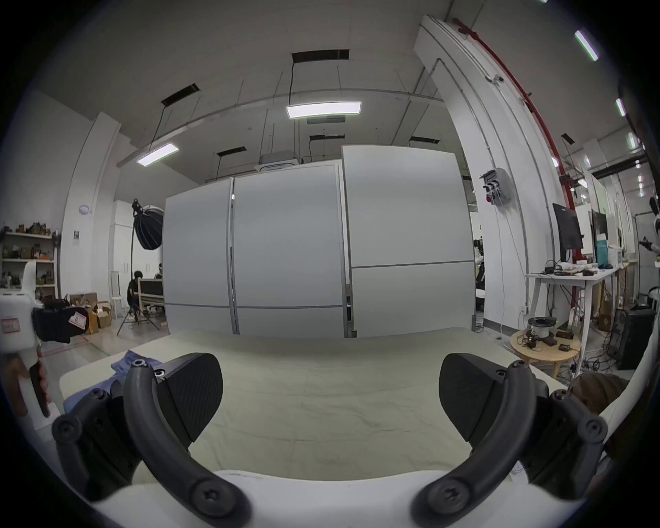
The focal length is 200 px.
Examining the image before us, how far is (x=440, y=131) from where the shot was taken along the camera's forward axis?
199.57 inches

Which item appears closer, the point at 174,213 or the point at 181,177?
the point at 174,213

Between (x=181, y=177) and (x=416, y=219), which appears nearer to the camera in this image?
(x=416, y=219)

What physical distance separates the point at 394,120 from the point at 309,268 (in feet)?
20.415

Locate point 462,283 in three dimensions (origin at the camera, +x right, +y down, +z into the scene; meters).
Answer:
(1.202, 0.167, 1.505)

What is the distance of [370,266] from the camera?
1.540m

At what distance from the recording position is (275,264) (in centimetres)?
159.3

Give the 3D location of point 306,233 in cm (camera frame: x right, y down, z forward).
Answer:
(-19.4, -25.8, 158.6)

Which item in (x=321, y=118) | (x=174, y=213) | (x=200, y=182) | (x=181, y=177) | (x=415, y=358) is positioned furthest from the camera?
(x=200, y=182)

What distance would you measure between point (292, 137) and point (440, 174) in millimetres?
5940

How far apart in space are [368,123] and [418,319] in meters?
6.330

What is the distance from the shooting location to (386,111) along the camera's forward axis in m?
4.616

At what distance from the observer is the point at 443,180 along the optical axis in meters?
1.531

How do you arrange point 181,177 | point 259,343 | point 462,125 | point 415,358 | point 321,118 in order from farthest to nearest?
point 181,177 > point 321,118 > point 462,125 > point 259,343 > point 415,358

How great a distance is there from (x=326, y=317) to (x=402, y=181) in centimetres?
133.8

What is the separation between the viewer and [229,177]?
162.1 cm

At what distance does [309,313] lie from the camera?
1570mm

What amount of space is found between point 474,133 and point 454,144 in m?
5.624

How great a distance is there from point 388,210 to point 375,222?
0.158 m

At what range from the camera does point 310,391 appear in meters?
0.602

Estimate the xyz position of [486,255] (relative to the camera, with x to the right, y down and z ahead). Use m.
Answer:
(1.978, -0.114, 1.952)

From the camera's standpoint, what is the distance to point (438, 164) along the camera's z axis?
5.033 feet
